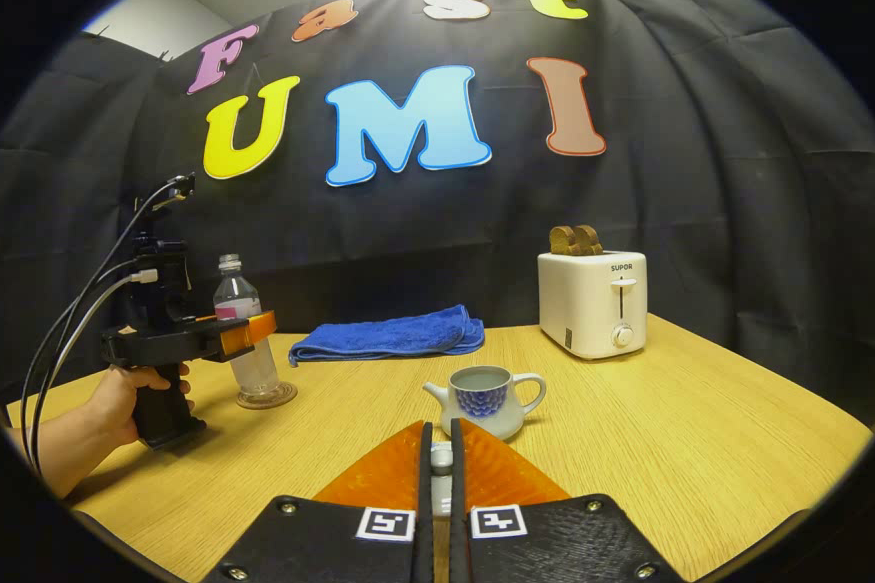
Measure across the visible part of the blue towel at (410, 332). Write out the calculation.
True size ≈ 35.5 cm
Endpoints: (297, 342), (483, 327)
Size in pixels = √((483 − 297)² + (342 − 327)²) = 187 px
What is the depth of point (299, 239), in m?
0.656
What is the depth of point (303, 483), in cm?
21.0
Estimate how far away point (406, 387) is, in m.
0.414
